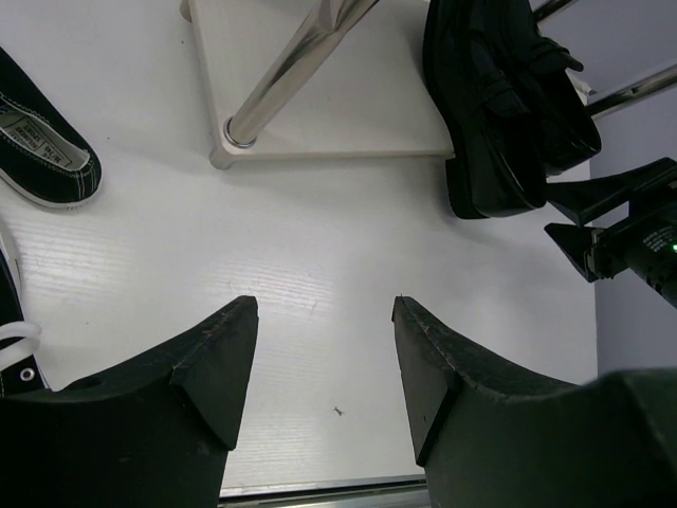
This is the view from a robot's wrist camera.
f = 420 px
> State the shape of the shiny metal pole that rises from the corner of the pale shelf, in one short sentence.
It is a long, straight cylinder.
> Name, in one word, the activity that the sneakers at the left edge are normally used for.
Walking
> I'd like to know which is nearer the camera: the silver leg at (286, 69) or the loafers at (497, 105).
The silver leg.
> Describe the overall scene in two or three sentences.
The camera looks down past two dark gripper fingers at a white surface with a pale rack that has shiny metal poles. A pair of black shoes rests on the rack at the upper right, and parts of black-and-white sneakers show at the left edge. Another black gripper-like device reaches in from the right.
